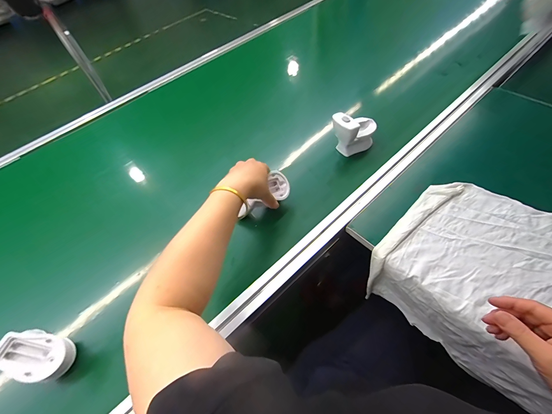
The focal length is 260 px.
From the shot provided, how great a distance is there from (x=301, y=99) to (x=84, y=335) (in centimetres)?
187.6

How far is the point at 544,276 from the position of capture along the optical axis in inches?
16.90

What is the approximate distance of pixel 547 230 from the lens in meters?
0.471

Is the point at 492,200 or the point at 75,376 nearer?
the point at 75,376

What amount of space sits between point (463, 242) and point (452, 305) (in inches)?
4.68

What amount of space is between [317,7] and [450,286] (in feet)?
4.225

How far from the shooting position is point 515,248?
1.507 ft

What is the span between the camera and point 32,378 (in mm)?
378

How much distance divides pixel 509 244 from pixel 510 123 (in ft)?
1.612

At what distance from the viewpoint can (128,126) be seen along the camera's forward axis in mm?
1426

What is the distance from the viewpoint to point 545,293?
0.415 meters

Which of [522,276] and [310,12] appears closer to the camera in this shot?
[522,276]

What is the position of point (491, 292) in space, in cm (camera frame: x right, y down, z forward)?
(34.6, 13.6, 42.4)

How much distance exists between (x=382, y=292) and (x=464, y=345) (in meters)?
0.154

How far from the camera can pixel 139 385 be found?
234mm

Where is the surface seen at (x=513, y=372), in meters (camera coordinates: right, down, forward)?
(0.364, 0.254, 0.406)

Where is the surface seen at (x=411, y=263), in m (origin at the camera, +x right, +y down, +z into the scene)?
(0.238, 0.099, 0.464)

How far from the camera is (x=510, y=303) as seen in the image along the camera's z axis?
1.120 feet

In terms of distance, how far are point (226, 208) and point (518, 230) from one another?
518 mm

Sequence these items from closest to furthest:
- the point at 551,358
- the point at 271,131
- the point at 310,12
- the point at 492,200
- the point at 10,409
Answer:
the point at 551,358 < the point at 10,409 < the point at 492,200 < the point at 310,12 < the point at 271,131

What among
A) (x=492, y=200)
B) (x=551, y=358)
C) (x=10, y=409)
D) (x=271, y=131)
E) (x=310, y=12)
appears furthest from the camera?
(x=271, y=131)

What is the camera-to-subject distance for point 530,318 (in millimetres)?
333

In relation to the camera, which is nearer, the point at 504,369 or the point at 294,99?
the point at 504,369
